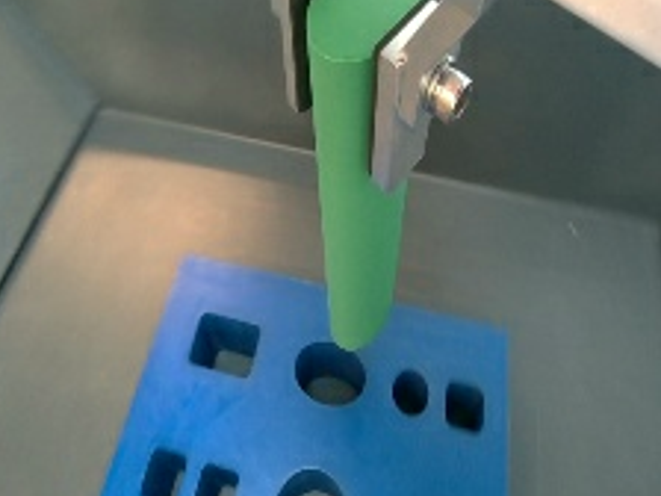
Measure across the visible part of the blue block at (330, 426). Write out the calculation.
Real size ≈ 23.3 cm
Opposite edges: (125, 426), (506, 426)
Size in pixels = 506 - 125 = 381 px
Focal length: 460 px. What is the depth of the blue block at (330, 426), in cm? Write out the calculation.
Distance = focal length · real size / size in pixels = 460 · 23.3 / 381 = 28.1 cm
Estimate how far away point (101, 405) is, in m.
0.340
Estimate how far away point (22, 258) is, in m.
0.397
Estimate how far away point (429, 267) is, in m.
0.382
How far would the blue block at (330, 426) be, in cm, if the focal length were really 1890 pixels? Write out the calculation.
Distance = focal length · real size / size in pixels = 1890 · 23.3 / 381 = 115.6 cm
